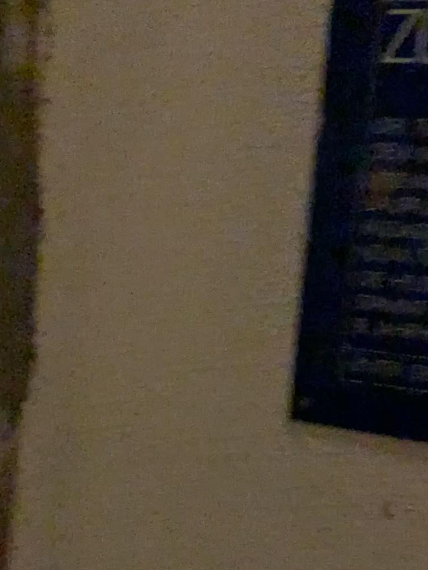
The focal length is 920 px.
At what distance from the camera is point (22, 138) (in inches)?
25.1

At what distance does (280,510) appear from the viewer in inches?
22.2

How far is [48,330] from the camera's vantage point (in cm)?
63

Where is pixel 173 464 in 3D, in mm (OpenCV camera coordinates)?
(-27, 116, 592)

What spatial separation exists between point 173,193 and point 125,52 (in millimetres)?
99

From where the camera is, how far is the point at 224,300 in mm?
578

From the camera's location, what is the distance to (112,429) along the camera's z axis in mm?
611

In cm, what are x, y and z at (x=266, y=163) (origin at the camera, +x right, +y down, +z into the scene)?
(3, -7, 57)

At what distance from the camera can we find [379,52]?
0.54 m

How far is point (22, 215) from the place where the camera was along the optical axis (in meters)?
0.64

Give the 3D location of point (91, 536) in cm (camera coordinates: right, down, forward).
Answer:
(-8, 17, 62)

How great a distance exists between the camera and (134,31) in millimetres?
606

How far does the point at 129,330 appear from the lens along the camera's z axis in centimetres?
61
